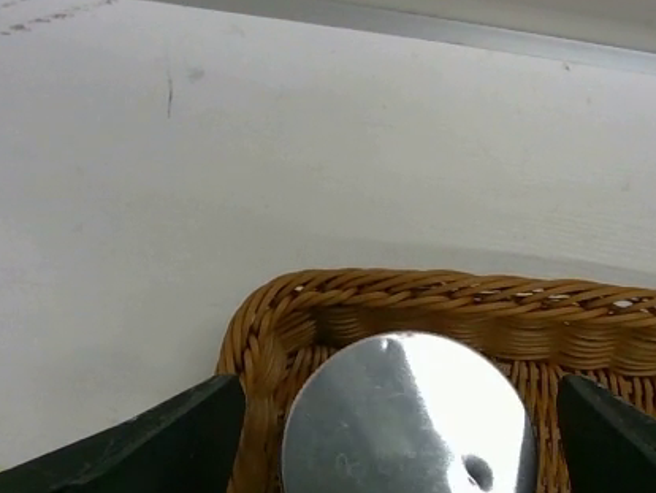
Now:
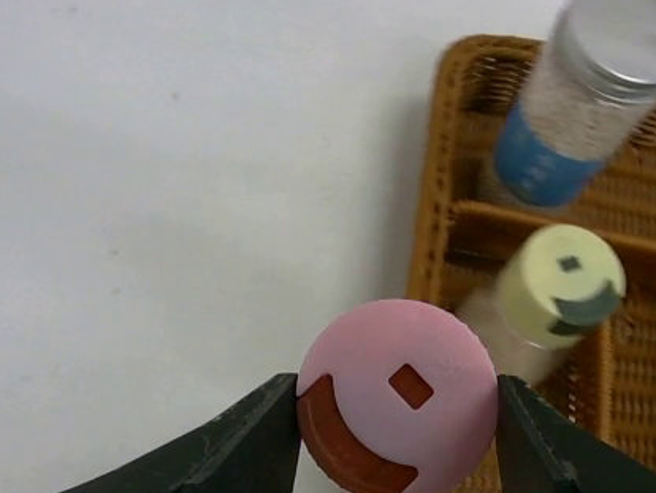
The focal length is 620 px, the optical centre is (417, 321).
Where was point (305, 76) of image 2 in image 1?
[98, 307]
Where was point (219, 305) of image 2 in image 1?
out of view
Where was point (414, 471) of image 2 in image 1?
moved
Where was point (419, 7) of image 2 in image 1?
[266, 175]
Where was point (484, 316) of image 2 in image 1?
out of view
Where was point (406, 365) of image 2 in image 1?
out of view
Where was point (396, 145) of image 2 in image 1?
hidden
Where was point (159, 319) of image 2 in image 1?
out of view
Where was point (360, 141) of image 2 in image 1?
hidden
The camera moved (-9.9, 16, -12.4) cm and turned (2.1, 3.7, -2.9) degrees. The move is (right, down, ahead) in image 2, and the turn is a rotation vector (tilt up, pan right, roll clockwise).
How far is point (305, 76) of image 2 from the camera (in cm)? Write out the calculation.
In image 1: (98, 307)
Lens distortion: small
With the camera's turn undone = (98, 307) rotated by (-2.1, -3.7, 2.9) degrees = (46, 312)
Shift in x = 46 - 305 = -259 px
Pixels from centre = 46 - 417 = -371 px
Depth = (focal length * move right - pixels from centre * move ahead) / shift = (620 * (-9.9) - (-371) * (-12.4)) / (-259) = (-6138 - 4600.4) / (-259) = -10738.4 / (-259) = 41.5 cm
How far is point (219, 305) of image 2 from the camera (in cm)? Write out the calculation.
In image 1: out of view, so can't triangulate
Estimated depth: about 35.3 cm
